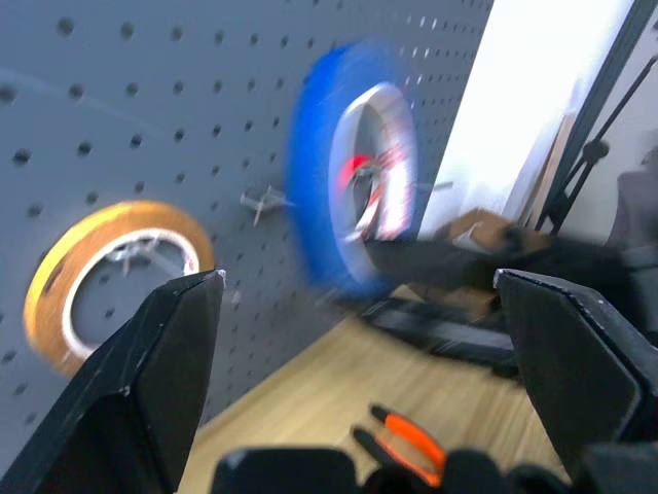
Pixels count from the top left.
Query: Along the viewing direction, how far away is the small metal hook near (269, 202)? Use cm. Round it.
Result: The small metal hook near (269, 202) lies at roughly 29 cm from the camera.
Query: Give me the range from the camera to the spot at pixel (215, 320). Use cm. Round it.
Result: The estimated depth of the spot at pixel (215, 320) from the camera is 10 cm.
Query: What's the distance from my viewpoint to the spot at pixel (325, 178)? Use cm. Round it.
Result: Along the camera's viewing axis, the spot at pixel (325, 178) is 13 cm out.
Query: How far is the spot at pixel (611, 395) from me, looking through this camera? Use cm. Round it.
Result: The camera is separated from the spot at pixel (611, 395) by 7 cm.
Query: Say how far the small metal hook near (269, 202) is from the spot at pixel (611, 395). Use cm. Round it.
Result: From the small metal hook near (269, 202) to the spot at pixel (611, 395) it is 25 cm.
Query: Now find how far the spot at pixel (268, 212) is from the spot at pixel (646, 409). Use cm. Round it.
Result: The spot at pixel (646, 409) and the spot at pixel (268, 212) are 26 cm apart.
